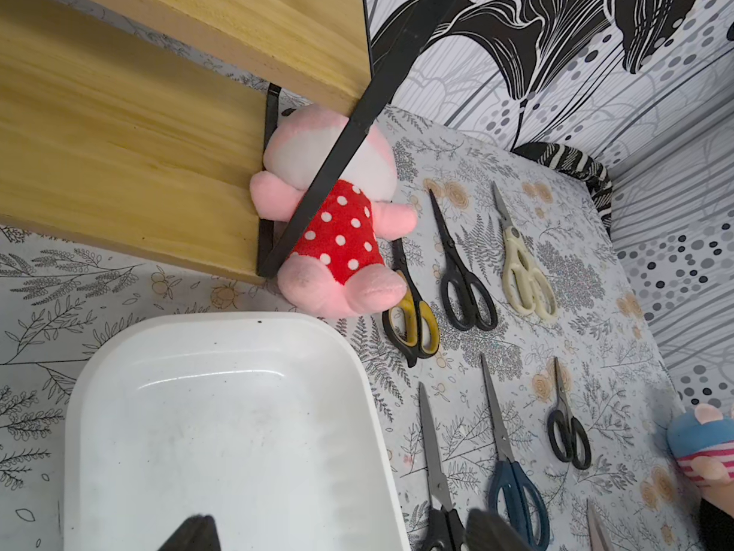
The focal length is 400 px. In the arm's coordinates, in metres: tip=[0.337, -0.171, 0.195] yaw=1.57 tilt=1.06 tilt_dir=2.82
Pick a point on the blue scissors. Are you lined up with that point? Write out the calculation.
Blue scissors: pixel (513, 484)
Spot straight below the gripper: (185, 537)
Gap right in the picture: about 0.280 m
Gap up in the picture: about 0.038 m
Picture right, in the arm's axes = (cos(yaw), sin(yaw)) = (cos(1.57), sin(1.57)) = (0.001, 1.000)
Picture up, in the arm's axes = (-sin(yaw), cos(yaw)) = (-1.000, 0.001)
Move = gap right * picture right + gap up * picture up = 0.280 * (0.001, 1.000) + 0.038 * (-1.000, 0.001) = (-0.038, 0.280) m
New position = tip + move = (0.337, -0.171) + (-0.038, 0.280) = (0.299, 0.109) m
Length of the move = sqrt((-0.038)^2 + 0.280^2) = 0.283 m
Lined up (within 0.02 m)? 0.283 >= 0.02, so no
